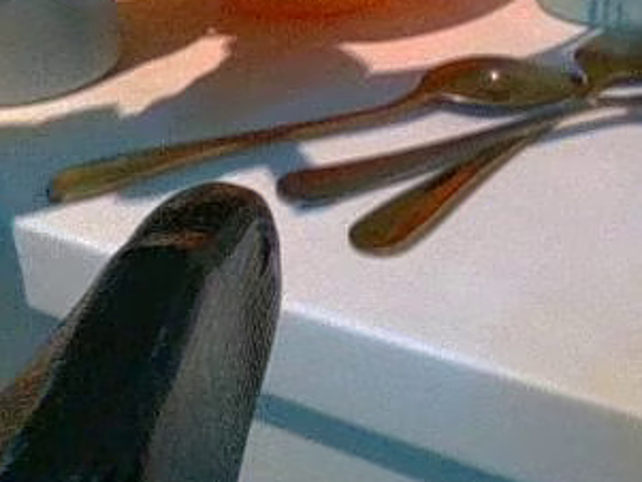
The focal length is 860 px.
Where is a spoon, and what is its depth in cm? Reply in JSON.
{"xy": [483, 82], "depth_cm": 31.5}
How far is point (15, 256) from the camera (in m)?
0.26
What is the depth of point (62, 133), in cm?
29.7
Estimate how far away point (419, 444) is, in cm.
21.7
